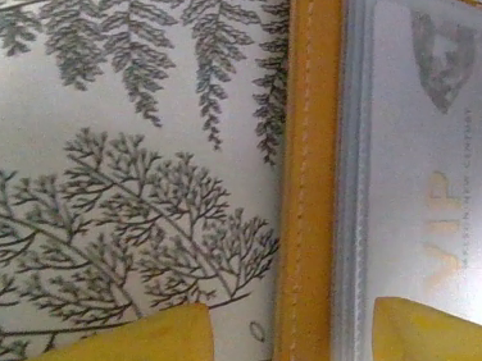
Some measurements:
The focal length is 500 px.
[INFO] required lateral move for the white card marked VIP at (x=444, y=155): right
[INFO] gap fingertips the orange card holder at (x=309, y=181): 2.8 cm
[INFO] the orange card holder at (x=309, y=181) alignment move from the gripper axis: 0.4 cm to the right, 2.1 cm up
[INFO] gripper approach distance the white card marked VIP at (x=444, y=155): 3.4 cm
